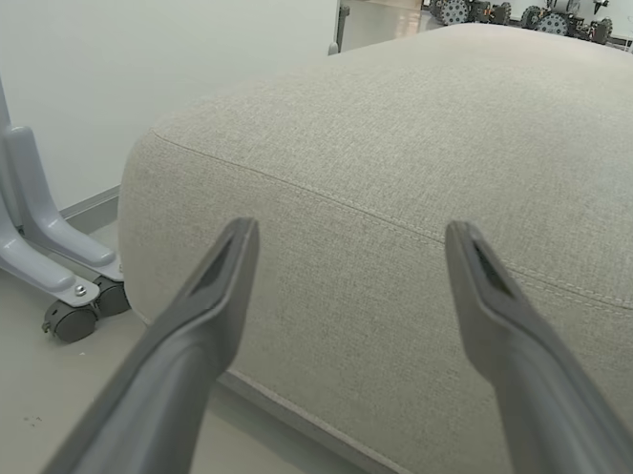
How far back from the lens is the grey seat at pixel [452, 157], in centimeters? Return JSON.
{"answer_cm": 38.5}

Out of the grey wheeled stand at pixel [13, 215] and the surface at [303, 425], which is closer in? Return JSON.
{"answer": "surface at [303, 425]"}

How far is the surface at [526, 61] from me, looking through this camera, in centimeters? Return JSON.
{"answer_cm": 67.7}

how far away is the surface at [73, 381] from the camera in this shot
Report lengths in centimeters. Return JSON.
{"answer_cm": 59.5}

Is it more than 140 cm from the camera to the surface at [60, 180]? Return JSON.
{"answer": false}

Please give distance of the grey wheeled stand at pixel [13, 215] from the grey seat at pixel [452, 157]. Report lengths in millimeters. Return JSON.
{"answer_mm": 639}

